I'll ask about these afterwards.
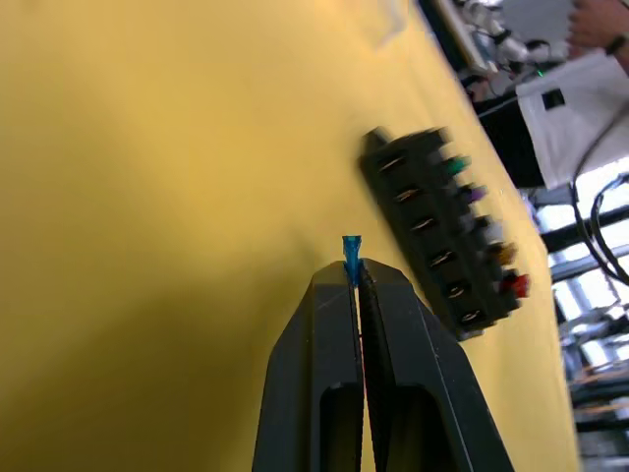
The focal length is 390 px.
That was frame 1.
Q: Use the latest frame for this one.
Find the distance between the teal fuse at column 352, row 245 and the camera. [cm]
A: 10.3 centimeters.
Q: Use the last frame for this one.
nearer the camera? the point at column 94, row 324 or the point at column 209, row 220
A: The point at column 94, row 324.
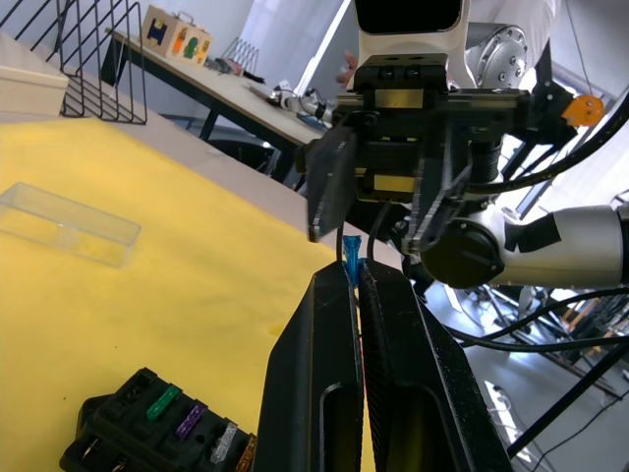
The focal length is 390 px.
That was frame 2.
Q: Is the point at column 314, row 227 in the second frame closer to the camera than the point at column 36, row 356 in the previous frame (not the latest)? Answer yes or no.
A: No.
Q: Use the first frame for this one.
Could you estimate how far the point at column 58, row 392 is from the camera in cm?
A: 6.3 centimeters.
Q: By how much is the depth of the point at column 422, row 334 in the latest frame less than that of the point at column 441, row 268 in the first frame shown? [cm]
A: 10.6 centimeters.
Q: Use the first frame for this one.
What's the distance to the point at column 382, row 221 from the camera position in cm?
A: 18.4 centimeters.
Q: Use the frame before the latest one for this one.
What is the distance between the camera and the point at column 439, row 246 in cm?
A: 17.3 centimeters.
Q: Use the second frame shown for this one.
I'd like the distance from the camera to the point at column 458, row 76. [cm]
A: 17.5 centimeters.
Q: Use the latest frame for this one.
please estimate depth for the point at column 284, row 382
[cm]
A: 6.1 centimeters.
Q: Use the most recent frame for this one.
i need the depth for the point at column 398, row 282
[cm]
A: 8.3 centimeters.
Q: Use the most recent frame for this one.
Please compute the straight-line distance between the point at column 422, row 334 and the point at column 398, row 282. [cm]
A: 1.7 centimeters.
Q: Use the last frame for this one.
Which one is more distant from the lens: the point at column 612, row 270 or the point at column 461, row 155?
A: The point at column 612, row 270.
